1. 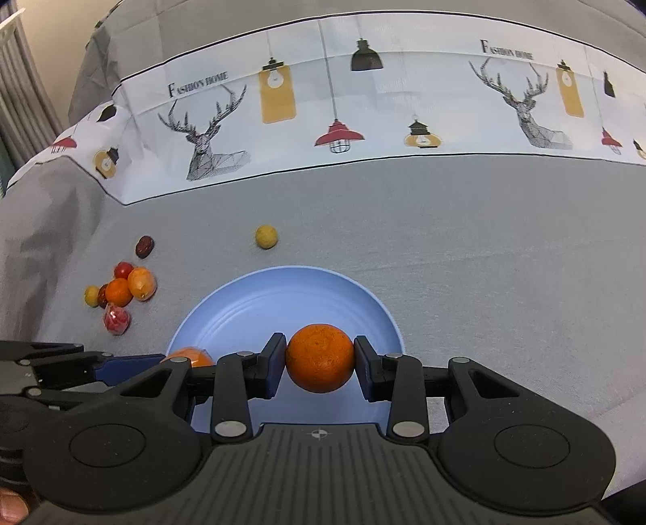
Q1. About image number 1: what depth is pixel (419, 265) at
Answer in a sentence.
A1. The depth of pixel (419, 265) is 29.5 cm.

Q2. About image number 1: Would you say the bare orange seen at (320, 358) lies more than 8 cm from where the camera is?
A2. Yes.

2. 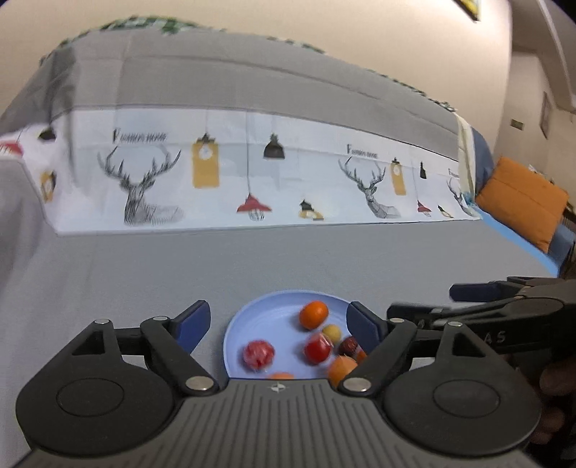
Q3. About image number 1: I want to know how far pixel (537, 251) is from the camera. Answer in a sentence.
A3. Pixel (537, 251) appears at a camera distance of 27.5 cm.

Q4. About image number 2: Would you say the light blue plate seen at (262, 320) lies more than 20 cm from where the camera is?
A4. Yes.

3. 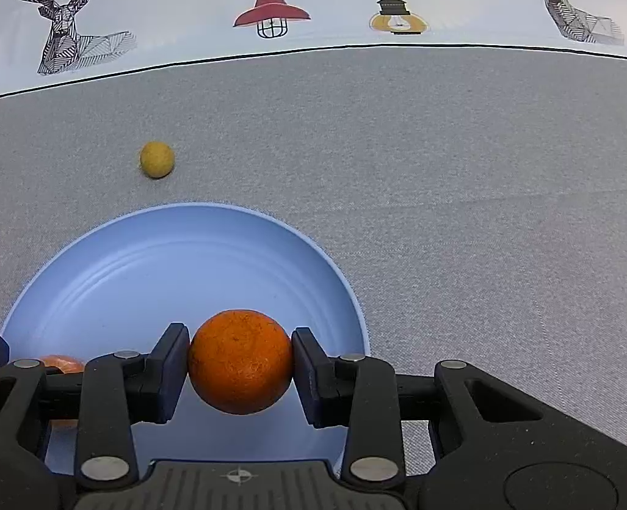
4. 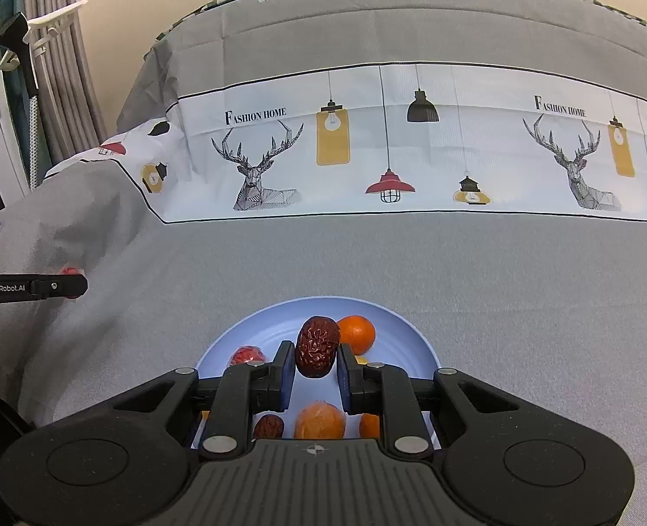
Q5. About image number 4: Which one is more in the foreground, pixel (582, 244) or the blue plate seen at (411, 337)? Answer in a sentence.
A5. Of the blue plate seen at (411, 337) and pixel (582, 244), the one nearer the lens is the blue plate seen at (411, 337).

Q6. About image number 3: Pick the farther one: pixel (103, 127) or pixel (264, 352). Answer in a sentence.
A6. Checking pixel (103, 127) against pixel (264, 352), the farther from the camera turns out to be pixel (103, 127).

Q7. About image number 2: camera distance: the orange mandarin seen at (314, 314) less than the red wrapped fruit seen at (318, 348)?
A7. No.

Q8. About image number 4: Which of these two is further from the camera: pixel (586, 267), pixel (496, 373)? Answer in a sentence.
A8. Given pixel (586, 267) and pixel (496, 373), the farther one from the lens is pixel (586, 267).

